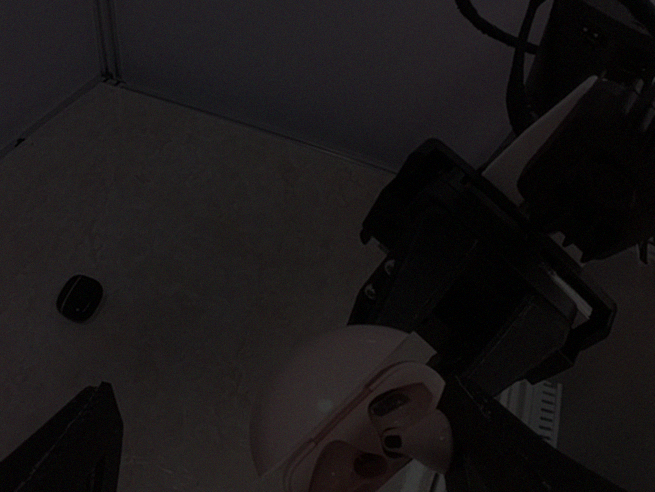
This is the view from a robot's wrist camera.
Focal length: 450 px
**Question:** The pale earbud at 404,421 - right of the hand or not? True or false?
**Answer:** true

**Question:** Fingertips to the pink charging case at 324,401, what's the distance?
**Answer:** Looks like 0.014 m.

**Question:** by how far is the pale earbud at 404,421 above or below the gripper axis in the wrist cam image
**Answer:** It's 0.009 m down.

